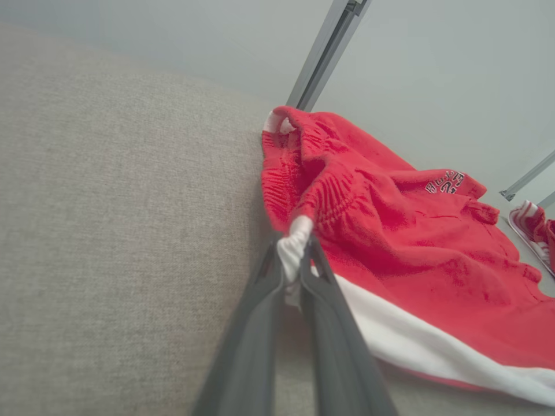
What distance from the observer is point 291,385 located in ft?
0.398

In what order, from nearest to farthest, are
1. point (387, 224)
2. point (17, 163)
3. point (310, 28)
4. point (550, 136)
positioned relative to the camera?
point (17, 163) < point (387, 224) < point (310, 28) < point (550, 136)

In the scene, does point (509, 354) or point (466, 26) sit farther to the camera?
point (466, 26)

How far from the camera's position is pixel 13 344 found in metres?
0.095

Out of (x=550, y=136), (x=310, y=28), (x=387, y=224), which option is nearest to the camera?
(x=387, y=224)

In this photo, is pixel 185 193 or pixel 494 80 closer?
pixel 185 193

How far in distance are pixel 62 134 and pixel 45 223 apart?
2.63 inches

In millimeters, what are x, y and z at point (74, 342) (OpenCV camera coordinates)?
(-72, 48, 102)

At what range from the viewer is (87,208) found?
141 mm

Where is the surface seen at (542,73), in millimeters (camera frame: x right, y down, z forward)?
(732, -376, 730)

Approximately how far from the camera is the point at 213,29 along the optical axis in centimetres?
52.9

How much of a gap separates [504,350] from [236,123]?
261 millimetres

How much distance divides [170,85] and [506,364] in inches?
13.06

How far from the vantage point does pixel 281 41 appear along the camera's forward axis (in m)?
0.569

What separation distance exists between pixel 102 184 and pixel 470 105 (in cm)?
92.5

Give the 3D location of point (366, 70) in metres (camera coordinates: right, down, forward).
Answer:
(0.203, -0.314, 0.649)

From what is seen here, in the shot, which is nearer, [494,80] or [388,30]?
[388,30]

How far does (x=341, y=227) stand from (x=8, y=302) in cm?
13.5

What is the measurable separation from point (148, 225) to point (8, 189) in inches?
2.39

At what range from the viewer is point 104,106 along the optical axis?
204 mm

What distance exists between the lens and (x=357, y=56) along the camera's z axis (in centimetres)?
62.4

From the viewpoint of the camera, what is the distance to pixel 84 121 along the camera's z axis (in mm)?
183

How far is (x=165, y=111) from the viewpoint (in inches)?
9.04
